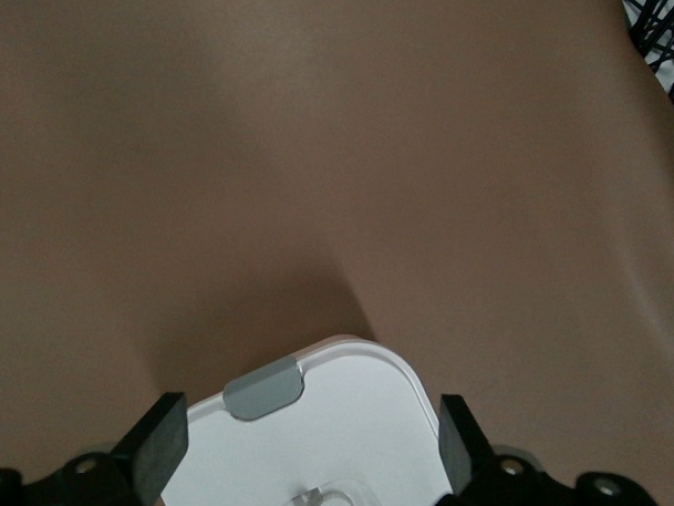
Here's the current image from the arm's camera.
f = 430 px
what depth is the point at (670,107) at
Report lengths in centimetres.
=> 50.2 cm.
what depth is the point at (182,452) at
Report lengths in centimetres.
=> 14.5 cm.
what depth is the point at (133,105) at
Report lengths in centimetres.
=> 48.2 cm.
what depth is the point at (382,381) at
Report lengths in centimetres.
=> 35.0 cm.
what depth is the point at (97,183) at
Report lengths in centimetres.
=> 48.5 cm.
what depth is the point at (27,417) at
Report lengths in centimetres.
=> 49.4 cm.
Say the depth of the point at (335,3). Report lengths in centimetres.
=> 48.4 cm.
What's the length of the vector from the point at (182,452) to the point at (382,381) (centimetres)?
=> 22.6 cm.
